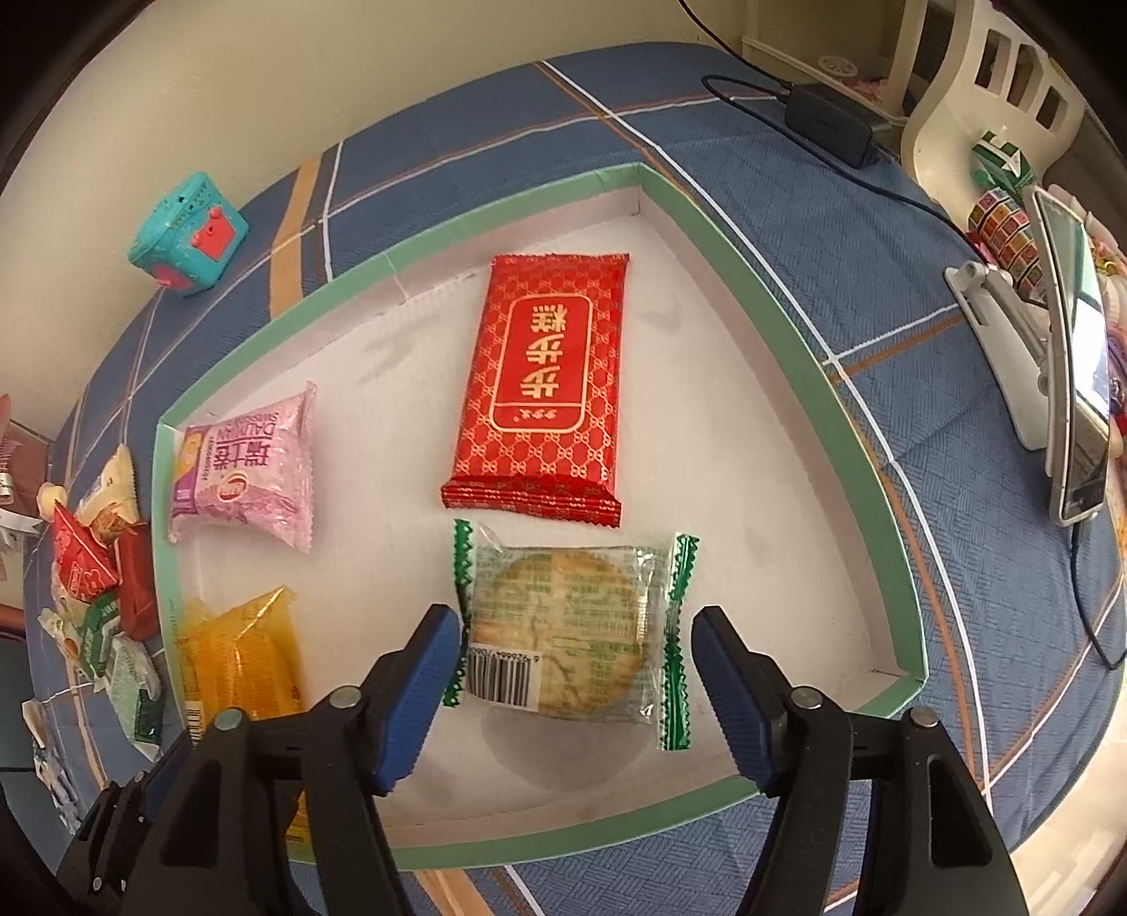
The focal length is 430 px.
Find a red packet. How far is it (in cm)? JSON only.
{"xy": [537, 440], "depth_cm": 14.0}
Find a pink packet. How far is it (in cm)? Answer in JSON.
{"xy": [244, 468], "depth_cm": 13.2}
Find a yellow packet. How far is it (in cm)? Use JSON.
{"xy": [240, 659], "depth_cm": 11.4}
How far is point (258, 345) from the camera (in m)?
0.162
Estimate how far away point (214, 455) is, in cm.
13.6
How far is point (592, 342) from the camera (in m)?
0.148
